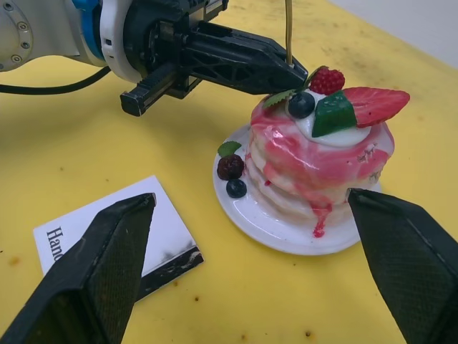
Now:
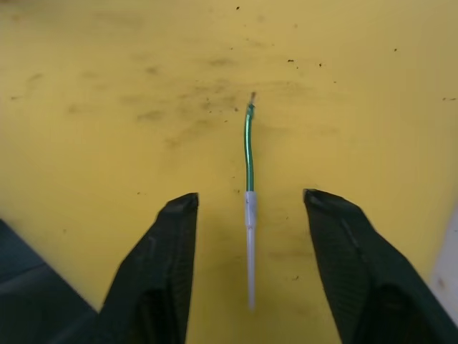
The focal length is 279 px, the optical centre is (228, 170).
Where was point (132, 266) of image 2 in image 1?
on the gripper
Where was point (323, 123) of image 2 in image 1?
out of view
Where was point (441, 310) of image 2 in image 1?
on the gripper
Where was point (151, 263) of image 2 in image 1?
on the gripper
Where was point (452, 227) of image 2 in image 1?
out of view
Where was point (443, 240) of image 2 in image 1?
out of view
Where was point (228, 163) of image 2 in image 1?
out of view
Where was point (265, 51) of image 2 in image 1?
out of view
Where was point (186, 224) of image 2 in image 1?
on the gripper
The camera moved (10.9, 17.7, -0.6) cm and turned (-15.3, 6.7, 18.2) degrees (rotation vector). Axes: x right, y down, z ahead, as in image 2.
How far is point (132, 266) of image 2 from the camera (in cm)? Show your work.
In image 1: it moves with the camera, so can't triangulate
Depth ≈ 6.3 cm
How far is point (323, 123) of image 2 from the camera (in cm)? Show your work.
In image 1: out of view, so can't triangulate
Depth ≈ 13.2 cm
